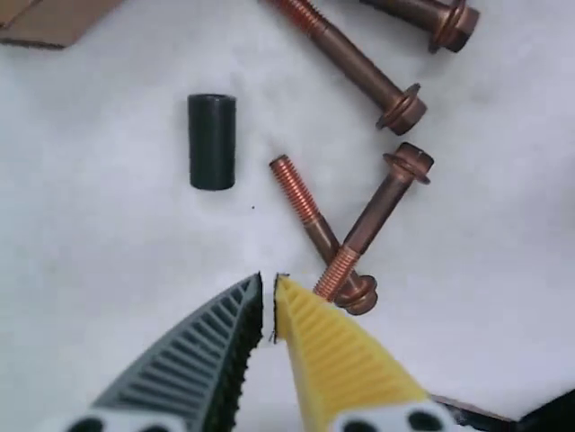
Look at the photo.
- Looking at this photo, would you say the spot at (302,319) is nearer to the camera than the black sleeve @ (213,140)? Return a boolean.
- true
